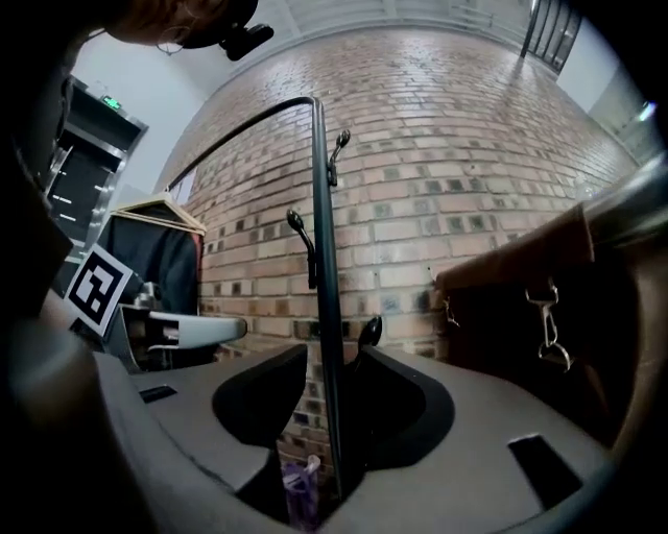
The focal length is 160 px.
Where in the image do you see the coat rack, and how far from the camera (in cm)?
(318, 260), 18.2 cm

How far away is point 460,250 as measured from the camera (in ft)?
1.12

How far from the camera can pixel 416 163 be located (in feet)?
1.34

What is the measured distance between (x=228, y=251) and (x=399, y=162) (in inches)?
26.94

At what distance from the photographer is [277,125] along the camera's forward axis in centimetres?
62.7

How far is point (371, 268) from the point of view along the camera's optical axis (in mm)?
399

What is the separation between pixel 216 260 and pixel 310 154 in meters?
0.56

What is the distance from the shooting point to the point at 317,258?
18.3 cm

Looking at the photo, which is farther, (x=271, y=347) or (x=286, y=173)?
(x=286, y=173)

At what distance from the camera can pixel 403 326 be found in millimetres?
354

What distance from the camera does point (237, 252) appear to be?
1.753ft

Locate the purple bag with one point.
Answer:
(301, 489)

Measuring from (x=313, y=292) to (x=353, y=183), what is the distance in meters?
0.35

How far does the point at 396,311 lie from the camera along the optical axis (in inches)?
14.35

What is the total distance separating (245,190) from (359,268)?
1.891 feet

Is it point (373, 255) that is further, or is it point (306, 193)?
point (306, 193)

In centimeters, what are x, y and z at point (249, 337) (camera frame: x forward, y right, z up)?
(46.6, -28.1, -23.6)

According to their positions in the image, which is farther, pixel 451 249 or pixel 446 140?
pixel 446 140

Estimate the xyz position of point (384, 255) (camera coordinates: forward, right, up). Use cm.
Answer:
(39.3, 12.8, 3.0)
